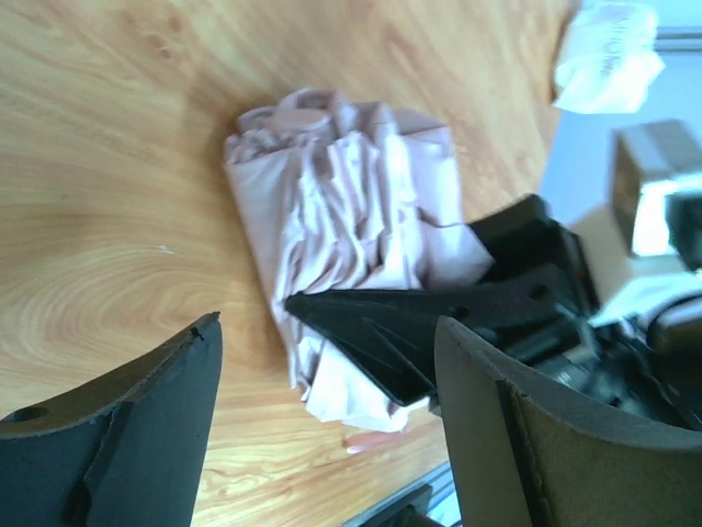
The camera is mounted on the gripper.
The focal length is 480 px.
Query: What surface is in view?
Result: It is a light brown surface with a wood grain.
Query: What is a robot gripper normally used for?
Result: grasping and moving objects
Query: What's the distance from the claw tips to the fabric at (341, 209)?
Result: Measured from the fingertips, the fabric at (341, 209) is 6.4 cm away.
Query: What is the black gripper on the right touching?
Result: a crumpled pale pink cloth
